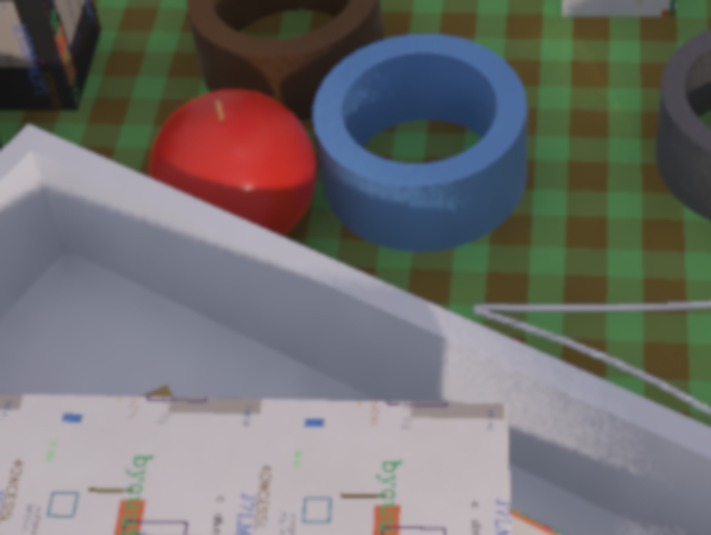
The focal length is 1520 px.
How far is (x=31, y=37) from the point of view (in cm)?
78.0

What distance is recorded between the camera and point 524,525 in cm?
57.5

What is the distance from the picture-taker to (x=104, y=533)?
20.80 inches

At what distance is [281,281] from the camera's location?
656mm

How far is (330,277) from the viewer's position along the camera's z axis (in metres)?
0.638

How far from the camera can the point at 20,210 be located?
71.1 centimetres

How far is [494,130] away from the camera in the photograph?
2.361 feet

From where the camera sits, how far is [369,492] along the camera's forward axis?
53.5 centimetres
